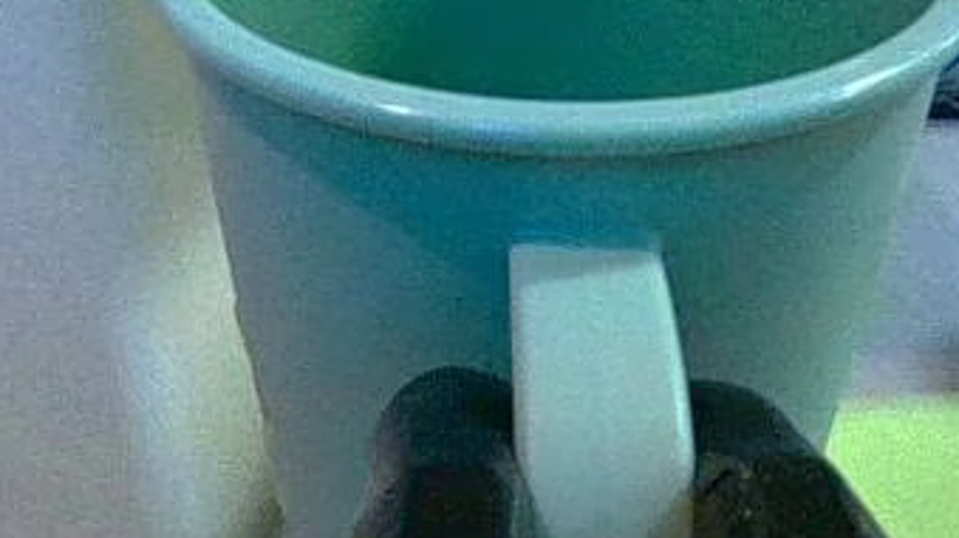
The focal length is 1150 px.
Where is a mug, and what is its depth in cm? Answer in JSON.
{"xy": [567, 72], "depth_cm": 16.4}
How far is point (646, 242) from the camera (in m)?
0.091
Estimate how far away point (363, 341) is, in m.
0.108
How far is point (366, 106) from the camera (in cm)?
8.7
